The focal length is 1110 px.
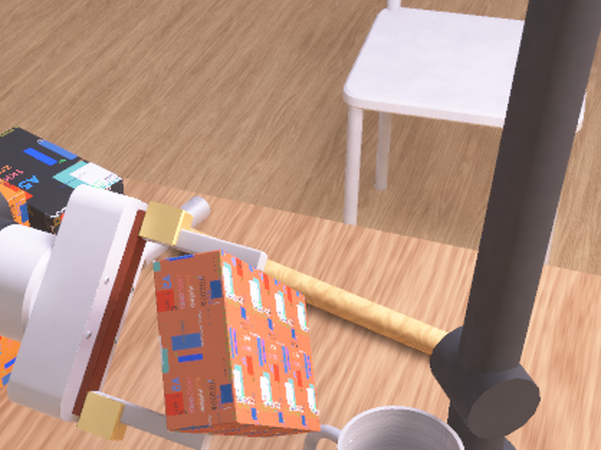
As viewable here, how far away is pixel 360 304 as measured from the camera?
1.055 metres

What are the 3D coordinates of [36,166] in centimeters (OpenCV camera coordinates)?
(-28.1, -6.2, 116.7)

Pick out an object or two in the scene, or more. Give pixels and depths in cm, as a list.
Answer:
- box (233, 350): 56.2 cm

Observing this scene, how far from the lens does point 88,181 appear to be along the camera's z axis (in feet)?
3.755

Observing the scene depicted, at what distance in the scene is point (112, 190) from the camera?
1148 mm

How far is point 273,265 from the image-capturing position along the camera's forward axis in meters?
1.100

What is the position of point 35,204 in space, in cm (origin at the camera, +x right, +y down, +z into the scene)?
(-26.8, -2.0, 110.8)

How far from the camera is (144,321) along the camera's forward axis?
3.492 ft

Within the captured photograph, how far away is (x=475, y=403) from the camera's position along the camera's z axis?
2.649 feet

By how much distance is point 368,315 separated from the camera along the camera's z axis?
1.048 meters

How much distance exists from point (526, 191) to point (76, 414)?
316mm

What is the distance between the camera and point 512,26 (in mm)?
2342
